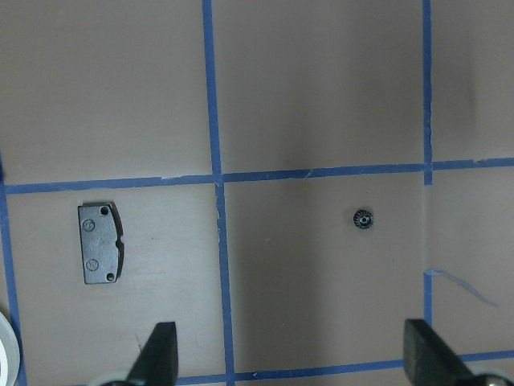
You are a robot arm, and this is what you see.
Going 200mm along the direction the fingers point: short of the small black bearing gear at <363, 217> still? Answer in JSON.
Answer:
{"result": true}
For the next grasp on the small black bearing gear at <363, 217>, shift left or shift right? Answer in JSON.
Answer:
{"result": "right"}
